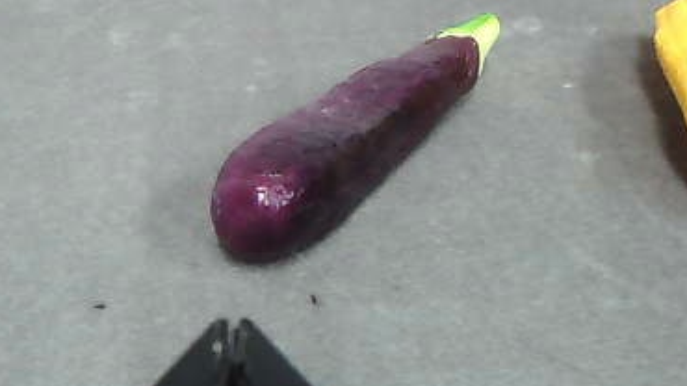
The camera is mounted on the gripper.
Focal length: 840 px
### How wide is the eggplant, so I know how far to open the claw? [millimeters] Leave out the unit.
39

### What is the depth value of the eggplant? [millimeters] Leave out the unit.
273

